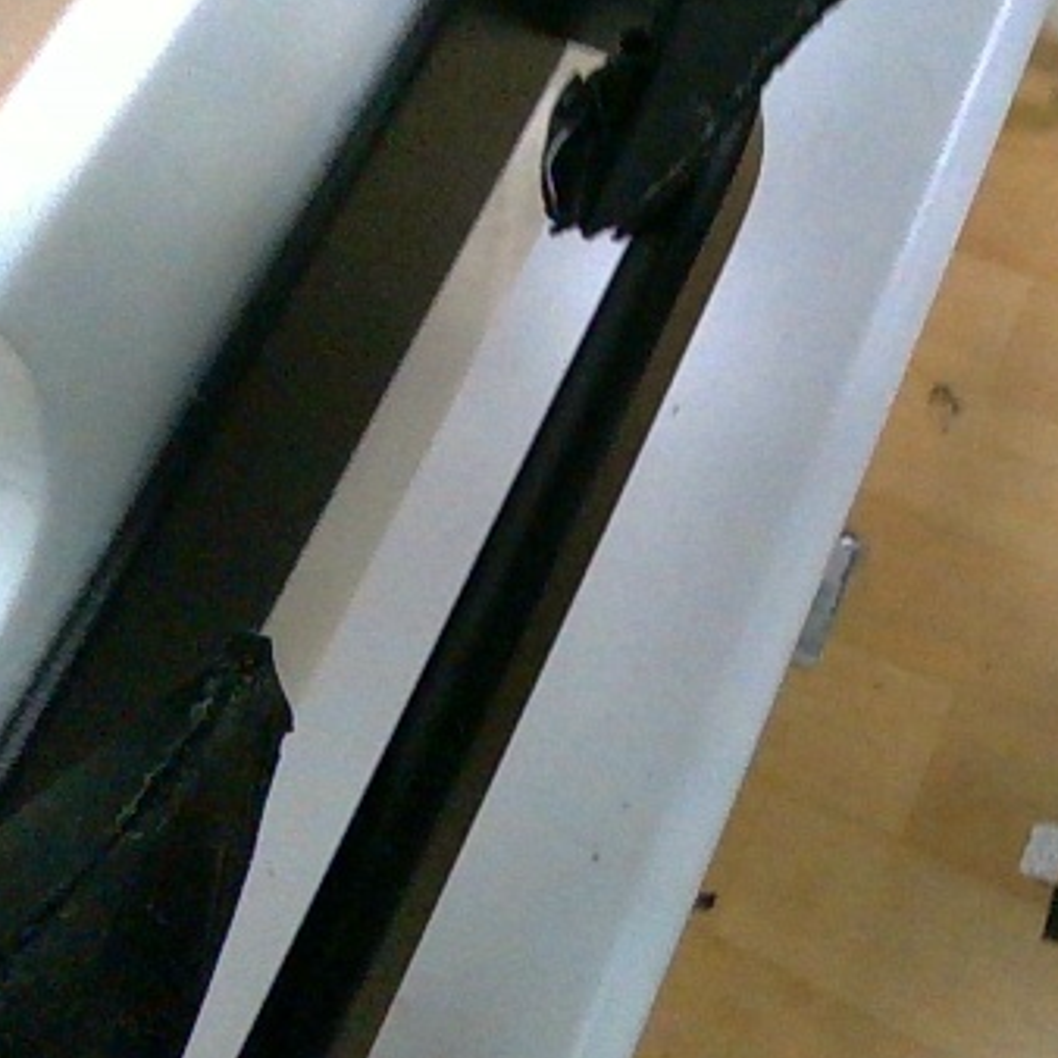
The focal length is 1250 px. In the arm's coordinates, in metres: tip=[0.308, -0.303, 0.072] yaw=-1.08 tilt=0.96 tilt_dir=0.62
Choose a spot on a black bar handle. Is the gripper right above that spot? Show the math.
Black bar handle: pixel (508, 633)
Going straight down, the gripper lands at: (849, 937)
Gap right in the picture ≈ -0.021 m
Gap up in the picture ≈ 0.003 m
Picture right, in the arm's axes = (cos(yaw), sin(yaw)) = (cos(-1.08), sin(-1.08)) = (0.471, -0.882)
Picture up, in the arm's axes = (-sin(yaw), cos(yaw)) = (0.882, 0.471)
Move = gap right * picture right + gap up * picture up = -0.021 * (0.471, -0.882) + 0.003 * (0.882, 0.471) = (-0.007, 0.020) m
New position = tip + move = (0.308, -0.303) + (-0.007, 0.020) = (0.301, -0.283) m
Distance to move = sqrt((-0.007)^2 + 0.020^2) = 0.021 m
Lined up (within 0.02 m)? 0.021 >= 0.02, so no
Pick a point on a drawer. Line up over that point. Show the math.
Drawer: pixel (868, 352)
Going straight down, the gripper lands at: (849, 937)
Gap right in the picture ≈ 0.016 m
Gap up in the picture ≈ 0.106 m
Picture right, in the arm's axes = (cos(yaw), sin(yaw)) = (cos(-1.08), sin(-1.08)) = (0.471, -0.882)
Picture up, in the arm's axes = (-sin(yaw), cos(yaw)) = (0.882, 0.471)
Move = gap right * picture right + gap up * picture up = 0.016 * (0.471, -0.882) + 0.106 * (0.882, 0.471) = (0.101, 0.036) m
New position = tip + move = (0.308, -0.303) + (0.101, 0.036) = (0.409, -0.267) m
Distance to move = sqrt(0.101^2 + 0.036^2) = 0.107 m
Lined up before the move (within 0.02 m)? 0.107 >= 0.02, so no
